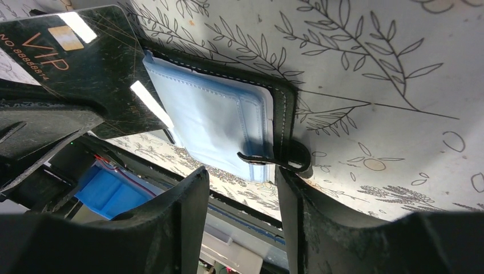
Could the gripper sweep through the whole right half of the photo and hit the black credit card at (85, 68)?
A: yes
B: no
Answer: B: no
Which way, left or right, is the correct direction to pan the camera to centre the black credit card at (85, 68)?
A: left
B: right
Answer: A: left
